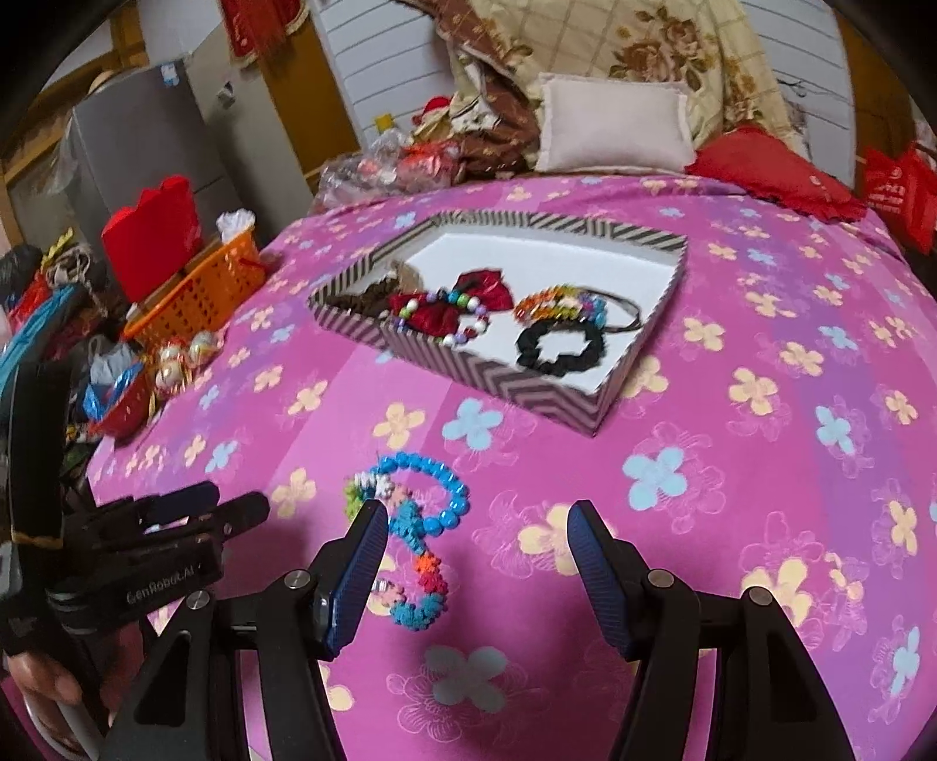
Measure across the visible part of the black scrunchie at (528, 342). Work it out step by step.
Actual size ~ 6.1 cm
Edge pixels: (517, 348), (605, 348)
Size in the image = 605 - 517 = 88 px
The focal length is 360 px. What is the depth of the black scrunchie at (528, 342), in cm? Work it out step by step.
Distance = focal length * actual size / size in the image = 360 * 6.1 / 88 = 25.0 cm
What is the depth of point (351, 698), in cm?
13.1
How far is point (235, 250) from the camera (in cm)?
49.7
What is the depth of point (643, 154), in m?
0.608
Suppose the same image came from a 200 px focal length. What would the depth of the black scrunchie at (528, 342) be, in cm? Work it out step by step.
Distance = focal length * actual size / size in the image = 200 * 6.1 / 88 = 13.9 cm
